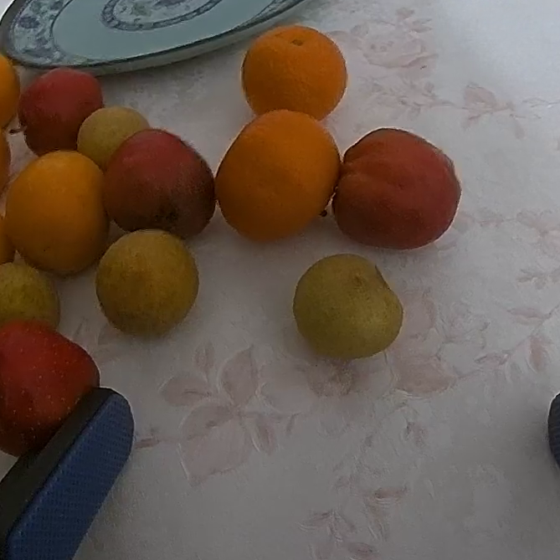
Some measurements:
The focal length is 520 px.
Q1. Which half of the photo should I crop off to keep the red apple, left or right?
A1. right

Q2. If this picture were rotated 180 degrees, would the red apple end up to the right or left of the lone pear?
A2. right

